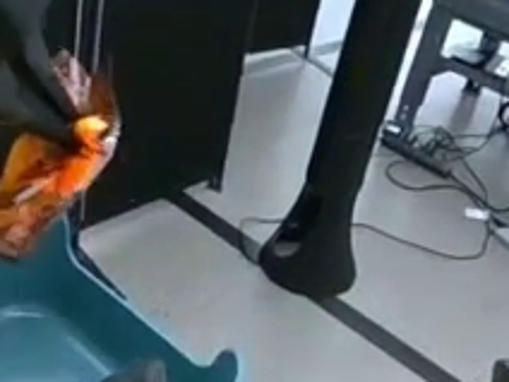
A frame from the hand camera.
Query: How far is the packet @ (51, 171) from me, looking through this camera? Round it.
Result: Roughly 0.4 m.
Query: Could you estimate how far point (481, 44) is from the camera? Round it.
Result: Point (481, 44) sits about 3.1 m away.
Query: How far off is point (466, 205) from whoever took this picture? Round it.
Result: Point (466, 205) sits about 2.6 m away.
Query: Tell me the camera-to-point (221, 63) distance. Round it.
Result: Maybe 2.1 m.
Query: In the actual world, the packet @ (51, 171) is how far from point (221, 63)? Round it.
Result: It's about 1.7 m.
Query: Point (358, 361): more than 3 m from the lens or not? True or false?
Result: false
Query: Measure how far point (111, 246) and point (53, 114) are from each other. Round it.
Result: About 1.6 m, straight-line.
